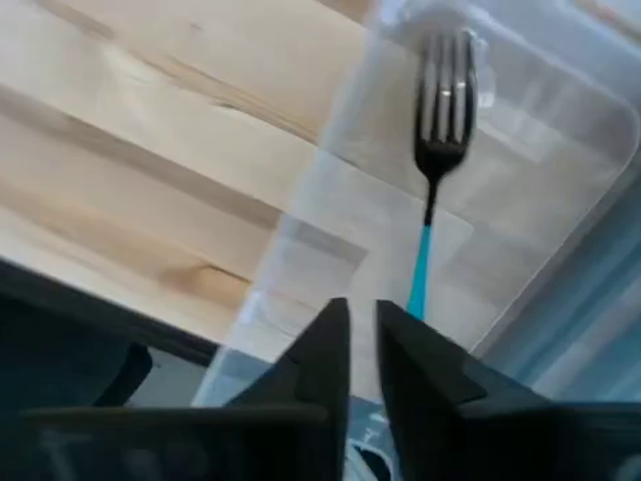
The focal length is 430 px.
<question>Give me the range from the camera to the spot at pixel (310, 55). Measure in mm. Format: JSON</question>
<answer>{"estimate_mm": 178}</answer>
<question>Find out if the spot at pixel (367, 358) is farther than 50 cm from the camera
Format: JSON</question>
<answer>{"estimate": false}</answer>
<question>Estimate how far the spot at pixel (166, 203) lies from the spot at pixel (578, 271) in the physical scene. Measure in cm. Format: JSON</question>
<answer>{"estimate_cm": 20.7}</answer>
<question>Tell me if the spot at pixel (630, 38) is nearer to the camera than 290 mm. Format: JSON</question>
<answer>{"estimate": true}</answer>
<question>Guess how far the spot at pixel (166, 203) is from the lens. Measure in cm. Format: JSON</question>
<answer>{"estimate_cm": 21.7}</answer>
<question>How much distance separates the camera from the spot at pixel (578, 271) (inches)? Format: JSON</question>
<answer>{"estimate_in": 8.3}</answer>
